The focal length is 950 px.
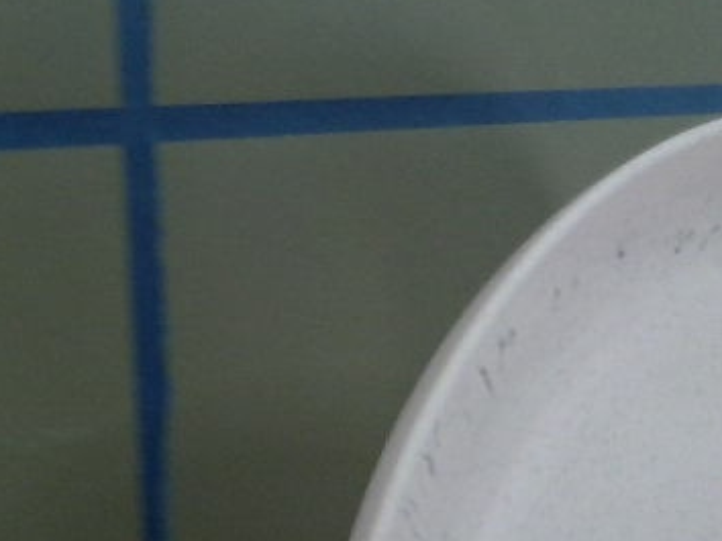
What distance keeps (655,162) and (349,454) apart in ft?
0.433

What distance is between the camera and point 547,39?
12.17 inches

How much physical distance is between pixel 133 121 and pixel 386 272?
86mm

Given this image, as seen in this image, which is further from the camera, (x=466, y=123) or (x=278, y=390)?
(x=466, y=123)

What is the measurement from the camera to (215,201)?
10.26 inches

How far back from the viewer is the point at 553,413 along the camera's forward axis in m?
0.196

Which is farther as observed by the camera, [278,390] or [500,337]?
[278,390]

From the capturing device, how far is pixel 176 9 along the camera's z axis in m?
0.257

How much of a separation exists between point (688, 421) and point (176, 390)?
0.127 metres

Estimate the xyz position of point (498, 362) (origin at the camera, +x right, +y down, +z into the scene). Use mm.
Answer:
(25, 17, 181)

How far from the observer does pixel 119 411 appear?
0.250 metres

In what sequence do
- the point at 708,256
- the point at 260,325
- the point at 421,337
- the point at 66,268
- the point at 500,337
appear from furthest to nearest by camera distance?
the point at 421,337
the point at 260,325
the point at 66,268
the point at 708,256
the point at 500,337

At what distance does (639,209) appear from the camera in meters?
0.192

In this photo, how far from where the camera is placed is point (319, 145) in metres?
0.274

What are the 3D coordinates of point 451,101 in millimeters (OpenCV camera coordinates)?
(27, -51, 294)

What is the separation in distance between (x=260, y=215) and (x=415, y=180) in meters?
0.051

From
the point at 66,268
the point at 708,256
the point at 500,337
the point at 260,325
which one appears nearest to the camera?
the point at 500,337

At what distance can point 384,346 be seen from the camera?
283mm

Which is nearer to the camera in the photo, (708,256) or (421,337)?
(708,256)

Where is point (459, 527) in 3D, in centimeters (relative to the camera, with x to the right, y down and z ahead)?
(1.8, 4.8, 18.2)

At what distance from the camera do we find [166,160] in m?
0.255

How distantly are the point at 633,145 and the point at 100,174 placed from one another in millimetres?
176

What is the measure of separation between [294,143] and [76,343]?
83 mm
